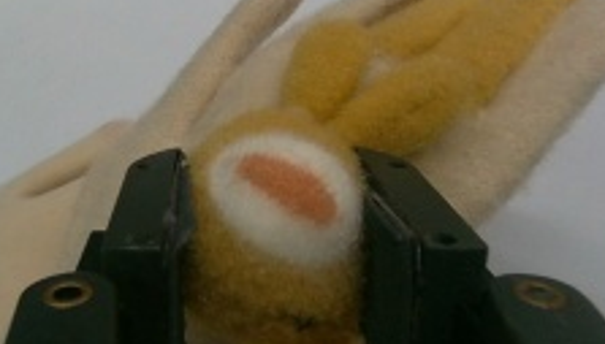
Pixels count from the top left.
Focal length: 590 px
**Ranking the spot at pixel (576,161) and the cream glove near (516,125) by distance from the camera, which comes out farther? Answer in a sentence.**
In this photo, of the spot at pixel (576,161) and the cream glove near (516,125), the more distant one is the spot at pixel (576,161).

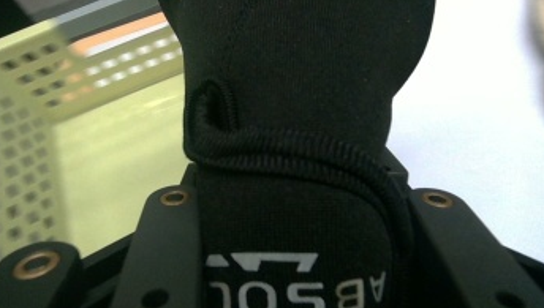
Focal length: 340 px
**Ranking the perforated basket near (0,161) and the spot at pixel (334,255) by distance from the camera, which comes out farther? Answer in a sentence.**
In this photo, of the perforated basket near (0,161) and the spot at pixel (334,255), the more distant one is the perforated basket near (0,161).

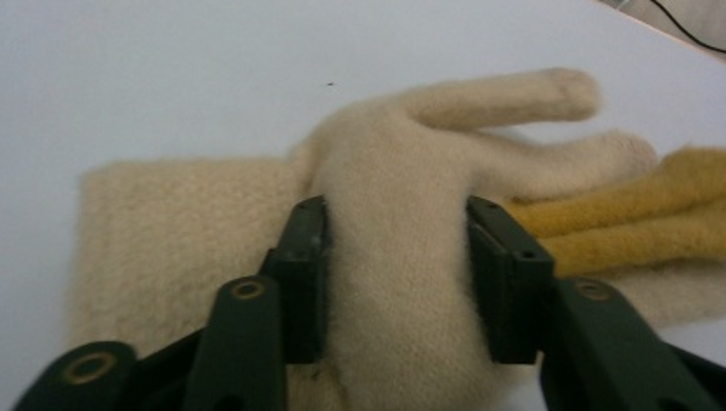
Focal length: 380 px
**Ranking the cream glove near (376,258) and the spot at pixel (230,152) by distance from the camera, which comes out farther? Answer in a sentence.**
In this photo, of the cream glove near (376,258) and the spot at pixel (230,152), the more distant one is the spot at pixel (230,152).

